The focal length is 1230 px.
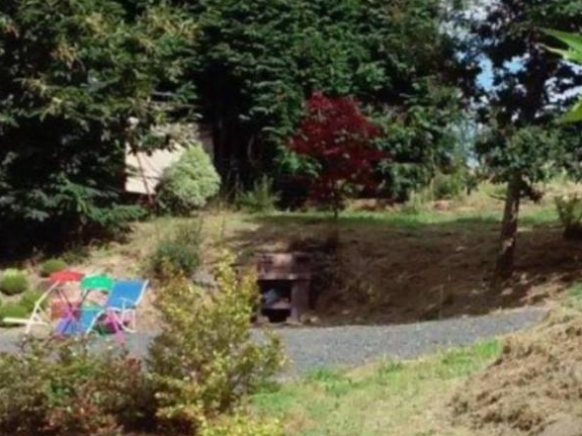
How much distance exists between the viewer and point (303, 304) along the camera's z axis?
17003mm

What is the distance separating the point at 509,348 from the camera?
9026 mm

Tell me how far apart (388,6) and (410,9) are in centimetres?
48

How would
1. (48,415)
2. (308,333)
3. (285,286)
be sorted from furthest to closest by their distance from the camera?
1. (285,286)
2. (308,333)
3. (48,415)

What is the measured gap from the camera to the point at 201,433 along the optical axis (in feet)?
27.1

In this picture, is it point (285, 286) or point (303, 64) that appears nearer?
point (285, 286)

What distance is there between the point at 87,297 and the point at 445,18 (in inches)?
238

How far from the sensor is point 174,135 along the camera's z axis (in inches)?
780

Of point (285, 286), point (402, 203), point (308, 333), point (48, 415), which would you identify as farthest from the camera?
point (402, 203)

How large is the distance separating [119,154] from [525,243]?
6278mm

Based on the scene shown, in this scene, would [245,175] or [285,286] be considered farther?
[245,175]

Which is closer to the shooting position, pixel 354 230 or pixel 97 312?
pixel 97 312

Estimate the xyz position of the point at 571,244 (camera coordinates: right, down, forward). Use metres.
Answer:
(3.85, 0.37, 16.78)

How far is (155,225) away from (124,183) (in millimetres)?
979

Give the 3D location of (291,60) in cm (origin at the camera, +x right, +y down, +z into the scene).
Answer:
(0, -273, 2139)

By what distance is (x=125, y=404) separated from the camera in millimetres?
9657

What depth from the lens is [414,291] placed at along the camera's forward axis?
16488mm

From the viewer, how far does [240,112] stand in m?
22.1

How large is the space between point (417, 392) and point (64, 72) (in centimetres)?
1019

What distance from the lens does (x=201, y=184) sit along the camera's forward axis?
2015 cm

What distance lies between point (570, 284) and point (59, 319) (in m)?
6.43

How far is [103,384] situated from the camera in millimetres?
9762

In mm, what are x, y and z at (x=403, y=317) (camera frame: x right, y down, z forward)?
(1445, 1280, 15706)
